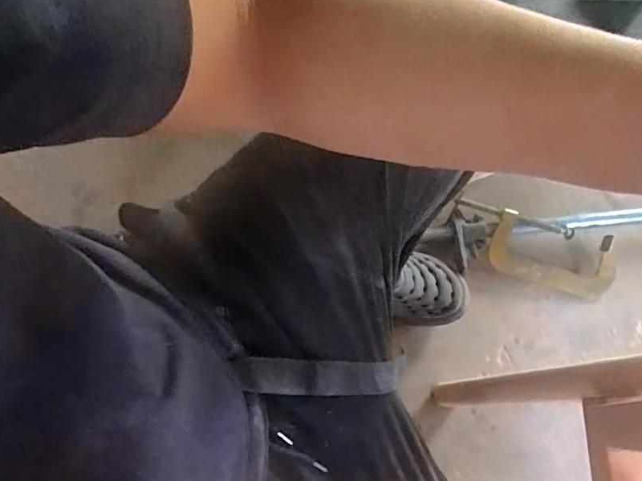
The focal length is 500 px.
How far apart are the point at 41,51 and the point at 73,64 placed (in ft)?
0.04

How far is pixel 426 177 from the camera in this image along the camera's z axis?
0.38 metres

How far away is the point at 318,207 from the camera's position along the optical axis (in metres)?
0.40

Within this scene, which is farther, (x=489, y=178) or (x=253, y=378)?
(x=489, y=178)

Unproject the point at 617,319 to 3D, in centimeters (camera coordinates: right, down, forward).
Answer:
(48.5, 13.0, 81.3)

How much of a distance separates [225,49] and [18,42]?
0.09 metres

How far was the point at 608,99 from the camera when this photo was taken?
0.20 meters

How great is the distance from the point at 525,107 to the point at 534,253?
667mm

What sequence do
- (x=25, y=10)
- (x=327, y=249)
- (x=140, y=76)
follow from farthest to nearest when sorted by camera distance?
(x=327, y=249) → (x=140, y=76) → (x=25, y=10)

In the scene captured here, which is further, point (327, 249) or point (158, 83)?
point (327, 249)

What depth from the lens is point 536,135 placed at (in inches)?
8.80

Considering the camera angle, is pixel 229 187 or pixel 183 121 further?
pixel 229 187

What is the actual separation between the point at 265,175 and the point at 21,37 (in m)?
0.24

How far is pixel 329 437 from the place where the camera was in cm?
47.8

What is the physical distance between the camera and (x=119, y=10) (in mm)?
209

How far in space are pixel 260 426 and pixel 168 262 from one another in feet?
0.54

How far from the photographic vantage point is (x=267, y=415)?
44.6 centimetres

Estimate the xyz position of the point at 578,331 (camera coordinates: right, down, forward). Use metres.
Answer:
(0.420, 0.148, 0.813)

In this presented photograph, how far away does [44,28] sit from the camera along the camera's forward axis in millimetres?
195

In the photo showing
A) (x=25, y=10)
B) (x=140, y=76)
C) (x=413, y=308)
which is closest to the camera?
(x=25, y=10)

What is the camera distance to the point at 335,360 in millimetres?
464

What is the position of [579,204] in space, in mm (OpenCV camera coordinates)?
(444, -62, 853)

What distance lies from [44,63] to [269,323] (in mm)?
298
